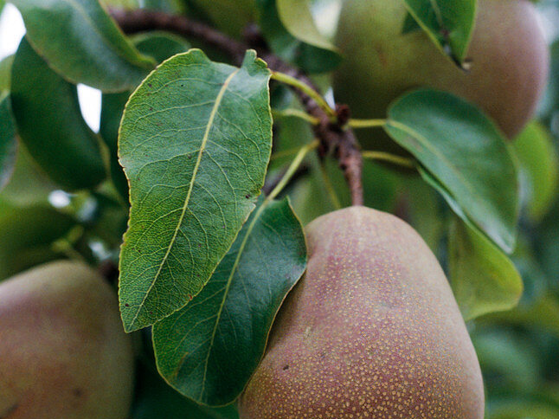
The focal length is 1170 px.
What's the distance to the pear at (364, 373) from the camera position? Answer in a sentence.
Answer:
In camera coordinates, the pear at (364, 373) has a depth of 12.6 inches.
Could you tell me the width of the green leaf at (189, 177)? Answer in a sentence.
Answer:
The width across the green leaf at (189, 177) works out to 1.5 inches.
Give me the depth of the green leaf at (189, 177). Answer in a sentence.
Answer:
The distance between the lens and the green leaf at (189, 177) is 12.7 inches.
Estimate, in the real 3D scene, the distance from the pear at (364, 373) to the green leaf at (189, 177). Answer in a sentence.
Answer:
The pear at (364, 373) and the green leaf at (189, 177) are 2.8 inches apart.
